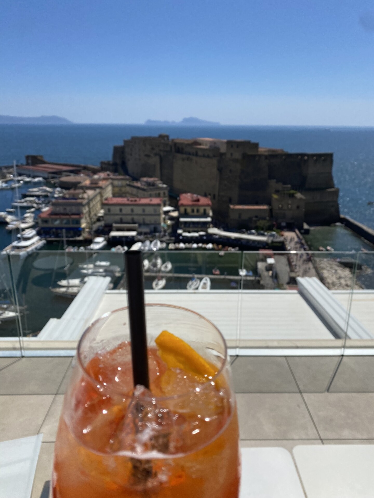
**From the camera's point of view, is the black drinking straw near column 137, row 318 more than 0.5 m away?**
No

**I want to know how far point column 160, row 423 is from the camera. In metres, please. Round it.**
Around 0.27 m

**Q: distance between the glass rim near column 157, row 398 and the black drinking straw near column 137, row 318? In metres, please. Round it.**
Around 0.04 m

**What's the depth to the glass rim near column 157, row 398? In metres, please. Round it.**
Around 0.27 m

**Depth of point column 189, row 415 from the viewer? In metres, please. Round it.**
Around 0.28 m

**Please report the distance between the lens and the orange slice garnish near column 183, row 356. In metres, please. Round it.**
Around 0.30 m

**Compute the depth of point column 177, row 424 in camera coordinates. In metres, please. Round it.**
Around 0.27 m

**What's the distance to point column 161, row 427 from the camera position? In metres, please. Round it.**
Around 0.27 m

